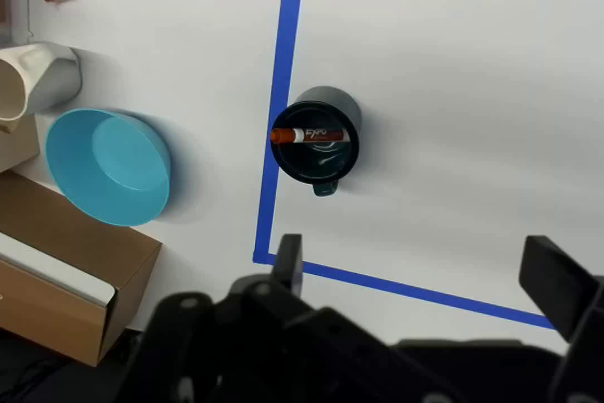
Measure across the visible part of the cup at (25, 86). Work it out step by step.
True size ≈ 7.9 cm
Edge pixels: (19, 46), (30, 113)
Size in pixels = √((30 − 19)² + (113 − 46)²) = 68 px
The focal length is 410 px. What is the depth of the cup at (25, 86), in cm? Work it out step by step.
Distance from the camera = focal length × true size / size in pixels = 410 × 7.9 / 68 = 47.6 cm
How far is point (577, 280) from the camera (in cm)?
12.5
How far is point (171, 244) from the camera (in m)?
0.699
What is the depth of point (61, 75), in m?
0.526
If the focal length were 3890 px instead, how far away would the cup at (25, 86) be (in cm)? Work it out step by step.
Distance from the camera = focal length × true size / size in pixels = 3890 × 7.9 / 68 = 451.9 cm
